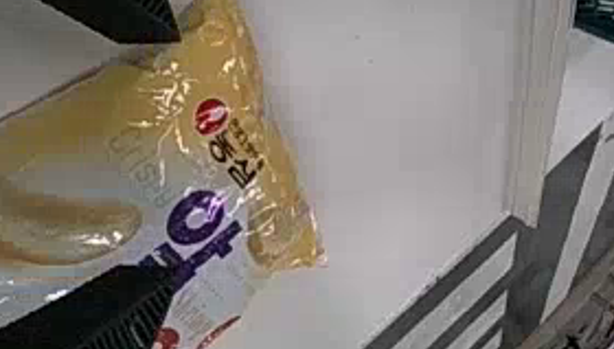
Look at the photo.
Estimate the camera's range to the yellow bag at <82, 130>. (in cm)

Estimated at 20.8 centimetres.

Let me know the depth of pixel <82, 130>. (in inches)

About 8.2 inches from the camera.

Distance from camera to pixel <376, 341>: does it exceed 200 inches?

Nope.

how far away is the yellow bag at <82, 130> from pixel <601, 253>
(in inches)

Close to 275.5 inches.

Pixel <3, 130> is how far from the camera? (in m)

Depth: 0.207 metres.

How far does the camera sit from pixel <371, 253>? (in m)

Looks like 0.471 metres.

